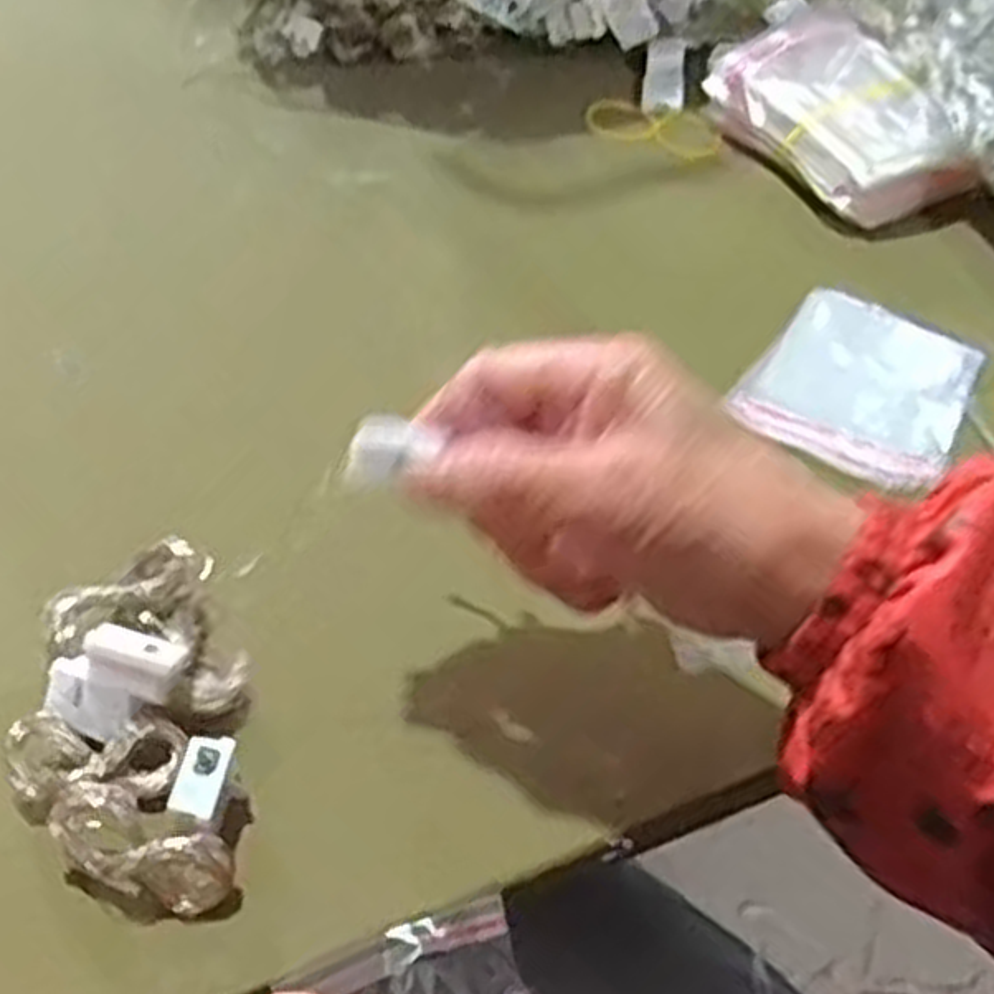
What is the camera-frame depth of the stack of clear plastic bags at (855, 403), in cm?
47.4
